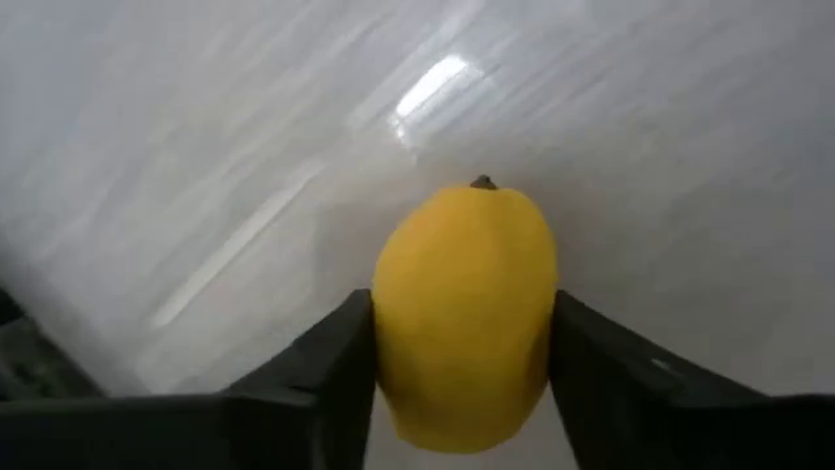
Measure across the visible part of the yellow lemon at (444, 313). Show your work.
True span ≈ 4.0 cm
Edge pixels: (373, 306), (549, 325)
Apparent span = sqrt((549 - 373)^2 + (325 - 306)^2) = 177 px
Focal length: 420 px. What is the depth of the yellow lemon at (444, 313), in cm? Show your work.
Depth = focal length * true span / apparent span = 420 * 4.0 / 177 = 9.5 cm
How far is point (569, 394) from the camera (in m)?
0.086
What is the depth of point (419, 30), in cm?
12.6
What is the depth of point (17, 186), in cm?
14.6
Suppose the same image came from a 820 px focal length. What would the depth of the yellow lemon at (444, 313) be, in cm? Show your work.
Depth = focal length * true span / apparent span = 820 * 4.0 / 177 = 18.5 cm
